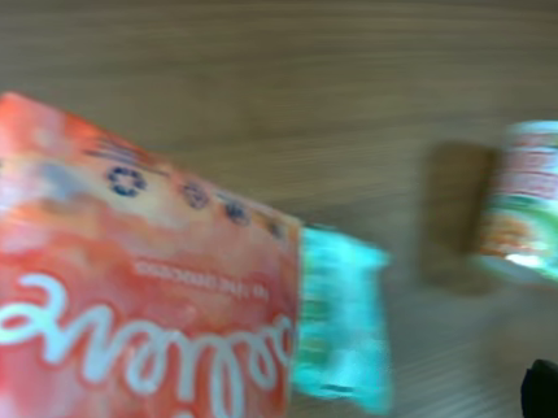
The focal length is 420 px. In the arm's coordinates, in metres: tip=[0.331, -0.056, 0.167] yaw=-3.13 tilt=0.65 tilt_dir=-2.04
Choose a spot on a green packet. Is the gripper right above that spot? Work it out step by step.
Green packet: at (341, 364)
Going straight down, the gripper lands at: (216, 318)
Gap right in the picture ≈ 0.067 m
Gap up in the picture ≈ -0.024 m
Picture right, in the arm's axes = (cos(yaw), sin(yaw)) = (cos(-3.13), sin(-3.13)) = (-1.000, -0.012)
Picture up, in the arm's axes = (-sin(yaw), cos(yaw)) = (0.012, -1.000)
Move = gap right × picture right + gap up × picture up = 0.067 × (-1.000, -0.012) + (-0.024) × (0.012, -1.000) = (-0.067, 0.023) m
Goal = tip + move = (0.331, -0.056) + (-0.067, 0.023) = (0.264, -0.033) m
Length of the move = √((-0.067)² + 0.023²) = 0.071 m
Lined up (within 0.02 m)? 0.071 ≥ 0.02, so no
